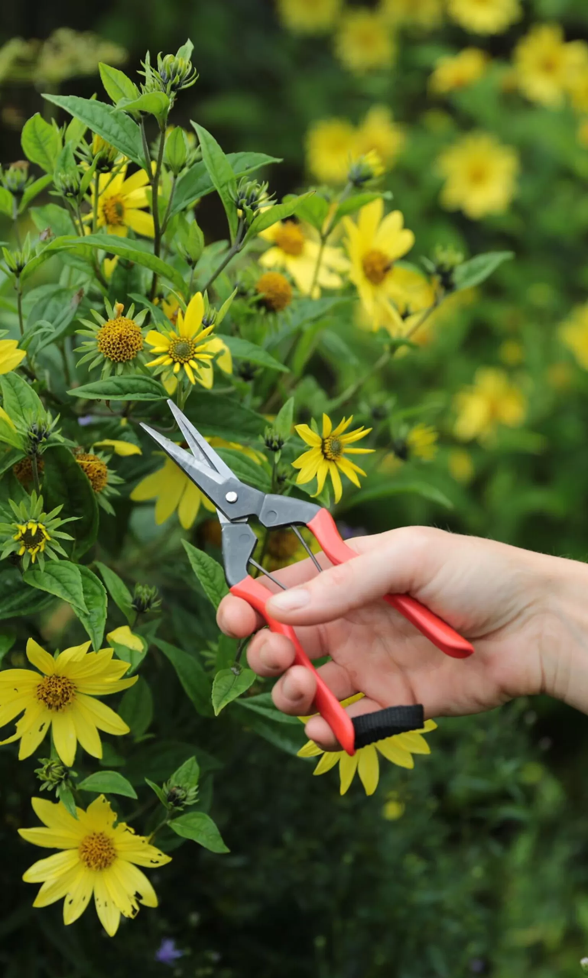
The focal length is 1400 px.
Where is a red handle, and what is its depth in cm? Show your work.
Pixel: (301, 658)
Edge pixels: (245, 578), (354, 752)
Apparent size = √((354 - 245)² + (752 - 578)²) = 205 px
Physical size ≈ 9.1 cm
Depth = focal length × physical size / apparent size = 1400 × 9.1 / 205 = 62.1 cm
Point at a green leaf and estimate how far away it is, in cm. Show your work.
Pixel: (219, 174)
Edge pixels: (197, 122), (234, 240)
Apparent size = √((234 - 197)² + (240 - 122)²) = 124 px
Physical size ≈ 5.4 cm
Depth = focal length × physical size / apparent size = 1400 × 5.4 / 124 = 61.0 cm
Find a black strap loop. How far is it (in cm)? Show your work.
Pixel: (387, 723)
Edge pixels: (355, 732), (424, 713)
Apparent size = √((424 - 355)² + (732 - 713)²) = 72 px
Physical size ≈ 3.1 cm
Depth = focal length × physical size / apparent size = 1400 × 3.1 / 72 = 60.3 cm
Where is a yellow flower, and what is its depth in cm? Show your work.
Pixel: (91, 862)
Edge pixels: (32, 807), (156, 905)
Apparent size = √((156 - 32)² + (905 - 807)²) = 158 px
Physical size ≈ 7.1 cm
Depth = focal length × physical size / apparent size = 1400 × 7.1 / 158 = 62.9 cm
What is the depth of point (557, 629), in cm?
70.0
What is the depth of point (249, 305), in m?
0.698
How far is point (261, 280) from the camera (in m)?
0.705
